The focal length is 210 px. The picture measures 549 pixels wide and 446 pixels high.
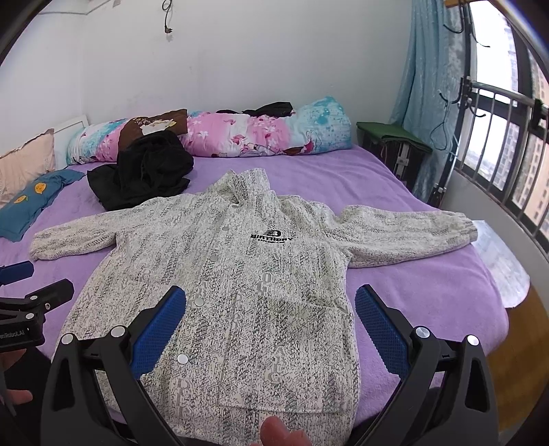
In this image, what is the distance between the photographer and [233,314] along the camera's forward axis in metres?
0.33

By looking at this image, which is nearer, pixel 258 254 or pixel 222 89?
pixel 258 254

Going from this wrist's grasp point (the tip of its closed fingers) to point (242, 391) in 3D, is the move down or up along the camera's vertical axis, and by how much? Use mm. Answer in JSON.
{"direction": "down", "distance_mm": 185}

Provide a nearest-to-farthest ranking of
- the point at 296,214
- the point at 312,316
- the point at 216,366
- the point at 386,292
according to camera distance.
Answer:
the point at 216,366, the point at 312,316, the point at 386,292, the point at 296,214

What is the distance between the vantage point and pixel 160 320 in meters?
0.08

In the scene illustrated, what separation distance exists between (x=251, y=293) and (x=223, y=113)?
1.15 meters

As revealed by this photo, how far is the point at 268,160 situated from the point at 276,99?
0.58 metres

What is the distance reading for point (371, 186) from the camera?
701mm

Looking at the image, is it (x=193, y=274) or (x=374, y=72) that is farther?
(x=374, y=72)

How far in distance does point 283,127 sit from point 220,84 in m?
0.59

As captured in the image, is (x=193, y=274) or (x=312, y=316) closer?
(x=312, y=316)

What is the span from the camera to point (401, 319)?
0.241ft

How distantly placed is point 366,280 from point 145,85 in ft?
5.58

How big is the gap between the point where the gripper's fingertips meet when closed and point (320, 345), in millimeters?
221

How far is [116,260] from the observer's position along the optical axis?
385 mm

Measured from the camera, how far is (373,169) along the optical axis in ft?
2.69

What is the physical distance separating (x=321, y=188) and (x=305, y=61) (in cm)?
98.2

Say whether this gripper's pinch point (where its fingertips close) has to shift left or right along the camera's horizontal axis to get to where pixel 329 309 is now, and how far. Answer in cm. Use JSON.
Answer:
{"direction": "right", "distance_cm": 9.2}

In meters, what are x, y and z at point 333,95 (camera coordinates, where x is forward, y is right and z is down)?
(1.164, 0.416, -0.891)

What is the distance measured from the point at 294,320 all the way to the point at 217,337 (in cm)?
12.3

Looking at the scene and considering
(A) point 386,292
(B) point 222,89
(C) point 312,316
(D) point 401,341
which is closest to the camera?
(D) point 401,341

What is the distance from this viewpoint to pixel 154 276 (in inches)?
14.90

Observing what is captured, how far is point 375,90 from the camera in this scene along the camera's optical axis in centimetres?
109.5

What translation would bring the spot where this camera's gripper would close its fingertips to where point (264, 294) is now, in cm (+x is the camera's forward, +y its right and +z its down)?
(22.4, -1.2, 7.7)

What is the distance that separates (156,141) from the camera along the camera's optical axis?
67.6 cm

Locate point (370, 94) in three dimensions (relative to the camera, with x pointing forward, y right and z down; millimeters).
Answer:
(1123, 684, -925)

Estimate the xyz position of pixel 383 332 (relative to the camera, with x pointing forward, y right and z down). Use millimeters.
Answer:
(76, 50, 46)
